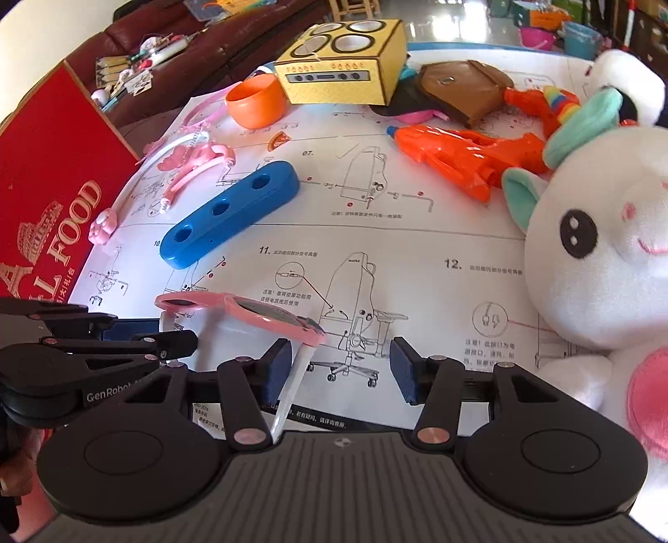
Query: quick q: point 336,378 under 300 mm from the cam? Answer yes or no.
Result: Yes.
Query: In this image, is point 530,463 over 70 mm away from the camera? Answer yes or no.
Result: No.
Query: Is point 145,45 at less than 600 mm from the camera? Answer yes or no.
Result: No.
Query: 440 mm — is point 104,270 closer than that to the camera? Answer yes or no.
Result: Yes.
